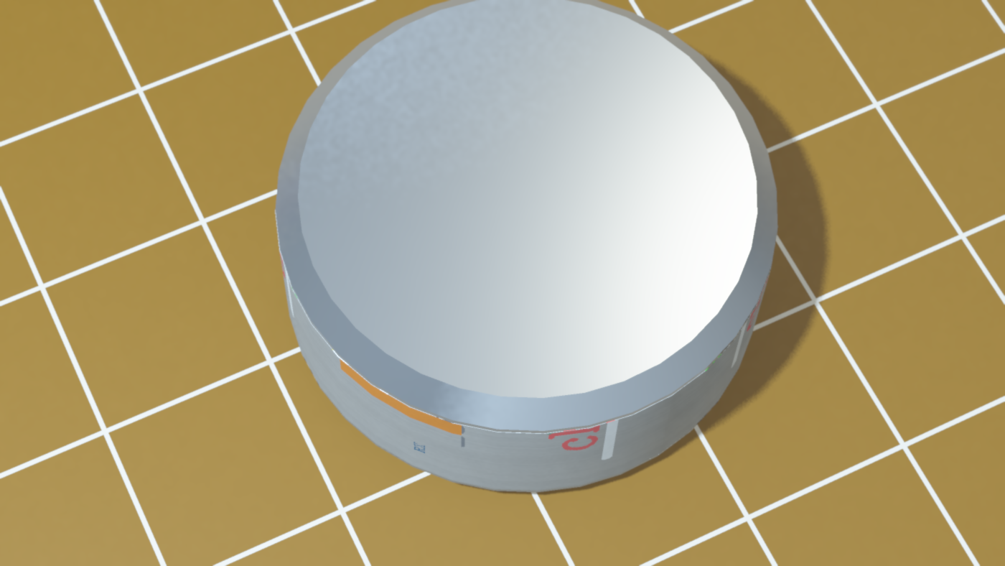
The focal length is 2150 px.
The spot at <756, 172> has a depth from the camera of 36.3 centimetres.
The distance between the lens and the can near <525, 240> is 35.5 centimetres.
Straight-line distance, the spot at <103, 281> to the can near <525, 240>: 8.4 centimetres.
